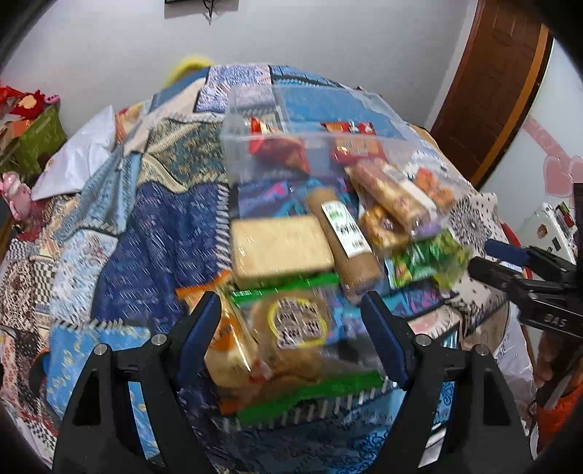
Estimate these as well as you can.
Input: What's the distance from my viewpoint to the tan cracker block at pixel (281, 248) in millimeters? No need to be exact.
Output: approx. 167 mm
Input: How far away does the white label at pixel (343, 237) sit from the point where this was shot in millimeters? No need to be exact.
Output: approx. 185 mm
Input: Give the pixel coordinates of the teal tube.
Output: teal tube not found
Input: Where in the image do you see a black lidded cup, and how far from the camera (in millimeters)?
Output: black lidded cup not found
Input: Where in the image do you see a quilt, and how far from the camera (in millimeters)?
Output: (153, 226), 195 mm
